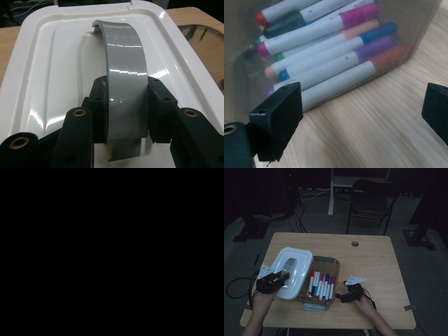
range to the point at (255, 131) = 0.064 metres
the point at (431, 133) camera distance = 0.113 metres
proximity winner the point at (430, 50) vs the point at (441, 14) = the point at (430, 50)
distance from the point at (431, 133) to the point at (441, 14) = 0.169 metres
